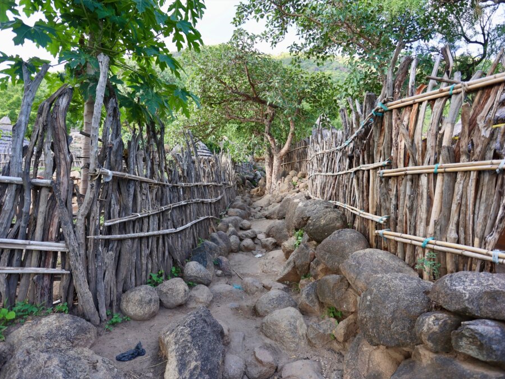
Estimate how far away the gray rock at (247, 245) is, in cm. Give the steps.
Edges: (240, 245), (255, 245)
Real span ≈ 33.5 cm
Span in pixels = 255 - 240 = 15 px
Focal length ≈ 300 px
Depth = focal length * real span / span in pixels = 300 * 33.5 / 15 = 670.0 cm
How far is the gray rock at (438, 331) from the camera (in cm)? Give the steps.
Edges: (414, 325), (459, 325)
Real span ≈ 28.9 cm
Span in pixels = 459 - 414 = 45 px
Depth = focal length * real span / span in pixels = 300 * 28.9 / 45 = 192.7 cm
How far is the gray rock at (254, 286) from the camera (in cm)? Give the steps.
Edges: (241, 286), (263, 286)
Real span ≈ 32.5 cm
Span in pixels = 263 - 241 = 22 px
Depth = focal length * real span / span in pixels = 300 * 32.5 / 22 = 443.2 cm
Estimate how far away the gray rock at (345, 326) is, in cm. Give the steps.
Edges: (333, 335), (356, 318)
Real span ≈ 29.1 cm
Span in pixels = sqrt((356 - 333)^2 + (335 - 318)^2) = 29 px
Depth = focal length * real span / span in pixels = 300 * 29.1 / 29 = 301.0 cm
